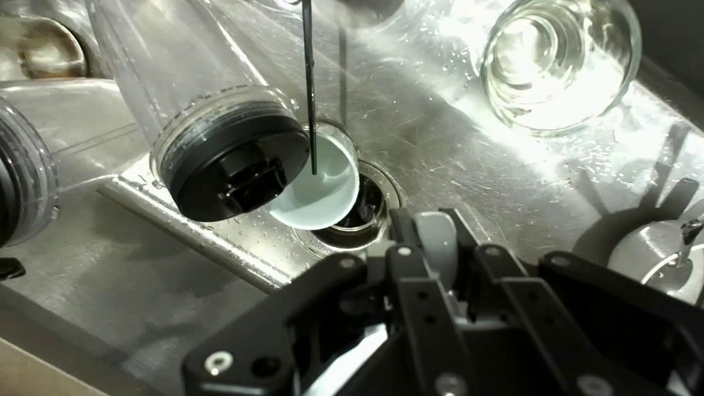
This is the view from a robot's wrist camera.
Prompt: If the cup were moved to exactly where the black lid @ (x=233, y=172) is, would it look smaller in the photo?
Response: No.

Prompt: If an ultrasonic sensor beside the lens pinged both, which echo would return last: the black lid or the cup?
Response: The cup.

